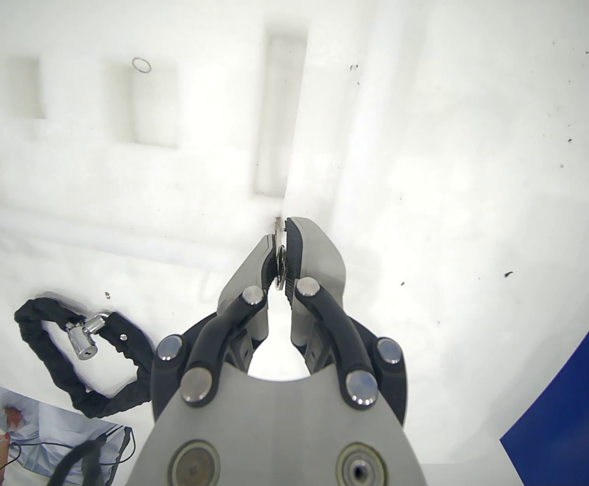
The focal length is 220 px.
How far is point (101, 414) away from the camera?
0.292 metres

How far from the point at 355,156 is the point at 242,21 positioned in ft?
0.335

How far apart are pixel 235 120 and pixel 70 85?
116mm

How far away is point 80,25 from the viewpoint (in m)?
0.122

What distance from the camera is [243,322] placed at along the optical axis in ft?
0.243

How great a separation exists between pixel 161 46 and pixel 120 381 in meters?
0.400

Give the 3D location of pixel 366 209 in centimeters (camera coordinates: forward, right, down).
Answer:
(17.9, 6.7, -1.8)

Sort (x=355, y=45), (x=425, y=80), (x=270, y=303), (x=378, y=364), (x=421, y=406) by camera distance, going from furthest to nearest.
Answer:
(x=421, y=406), (x=270, y=303), (x=425, y=80), (x=355, y=45), (x=378, y=364)

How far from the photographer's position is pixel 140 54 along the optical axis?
13.0 cm

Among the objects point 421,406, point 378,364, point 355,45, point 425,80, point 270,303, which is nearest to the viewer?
point 378,364

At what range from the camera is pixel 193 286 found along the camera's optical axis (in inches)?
8.87

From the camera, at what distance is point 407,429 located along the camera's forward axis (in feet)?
0.913

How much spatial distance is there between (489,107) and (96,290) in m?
0.398

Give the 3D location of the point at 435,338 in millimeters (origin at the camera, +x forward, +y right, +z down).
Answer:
(218, 158, 111)

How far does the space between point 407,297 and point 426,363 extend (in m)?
0.099

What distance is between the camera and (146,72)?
0.135 m

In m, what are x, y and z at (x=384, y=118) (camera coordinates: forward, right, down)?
(0.151, 0.071, -0.080)

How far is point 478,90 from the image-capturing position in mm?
139

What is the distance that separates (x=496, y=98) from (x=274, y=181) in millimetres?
168

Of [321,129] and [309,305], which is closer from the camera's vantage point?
[309,305]

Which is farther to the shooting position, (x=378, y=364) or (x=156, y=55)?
(x=156, y=55)

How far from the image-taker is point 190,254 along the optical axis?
174 mm

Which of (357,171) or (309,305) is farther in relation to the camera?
(357,171)
